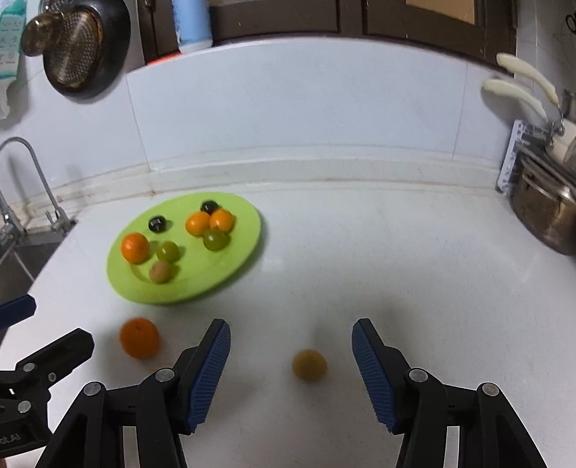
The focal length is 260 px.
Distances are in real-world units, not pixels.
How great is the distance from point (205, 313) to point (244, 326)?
45mm

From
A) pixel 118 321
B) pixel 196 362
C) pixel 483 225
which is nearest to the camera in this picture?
pixel 196 362

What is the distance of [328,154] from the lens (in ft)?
1.410

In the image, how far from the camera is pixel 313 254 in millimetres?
309

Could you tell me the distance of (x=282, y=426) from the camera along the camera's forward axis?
0.528 feet

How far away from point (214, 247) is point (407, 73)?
0.392 meters

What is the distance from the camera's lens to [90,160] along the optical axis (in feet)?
1.414

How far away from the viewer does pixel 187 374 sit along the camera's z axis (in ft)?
0.241

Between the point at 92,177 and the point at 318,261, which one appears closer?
the point at 318,261

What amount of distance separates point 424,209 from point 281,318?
0.284 metres

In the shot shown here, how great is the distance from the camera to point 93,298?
0.268 m

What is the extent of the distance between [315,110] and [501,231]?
1.183 ft

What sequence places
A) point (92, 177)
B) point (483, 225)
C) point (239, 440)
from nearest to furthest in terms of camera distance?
point (239, 440) < point (483, 225) < point (92, 177)

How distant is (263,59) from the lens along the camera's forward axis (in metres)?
0.336

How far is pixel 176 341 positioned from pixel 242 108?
35.0 centimetres

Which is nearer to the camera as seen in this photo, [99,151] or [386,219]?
[386,219]

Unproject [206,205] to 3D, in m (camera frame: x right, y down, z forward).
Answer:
(-0.113, -0.040, 0.352)

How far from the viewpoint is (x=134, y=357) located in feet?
0.637

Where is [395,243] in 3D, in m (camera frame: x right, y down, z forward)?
(0.136, 0.011, 0.316)

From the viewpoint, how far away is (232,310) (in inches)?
9.96

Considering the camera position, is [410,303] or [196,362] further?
[410,303]

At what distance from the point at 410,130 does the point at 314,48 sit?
0.210 m

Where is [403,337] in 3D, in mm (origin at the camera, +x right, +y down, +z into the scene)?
(107, 94, 214)
